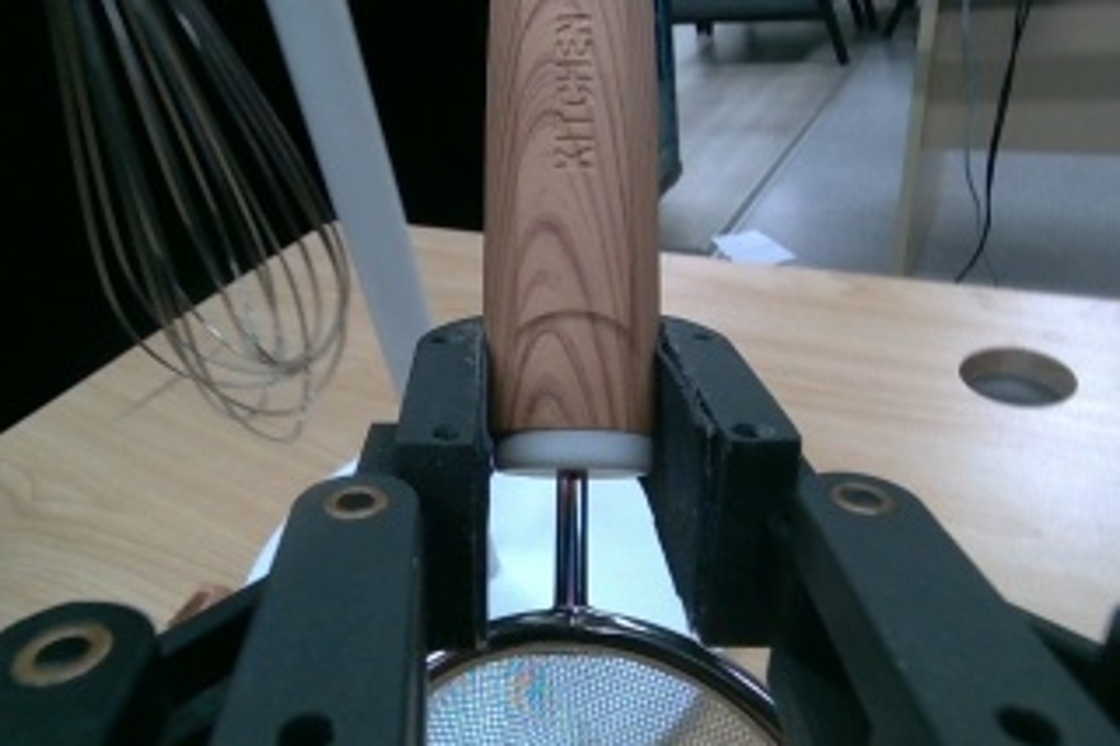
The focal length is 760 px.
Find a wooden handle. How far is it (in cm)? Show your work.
Position in the image: (572, 89)
Edges: (488, 189), (656, 189)
Size in the image = 656 − 488 = 168 px
Real size ≈ 2.3 cm
Distance = focal length × real size / size in the image = 760 × 2.3 / 168 = 10.4 cm
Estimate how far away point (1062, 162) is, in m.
1.923
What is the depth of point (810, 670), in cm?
7.3
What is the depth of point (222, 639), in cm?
6.9
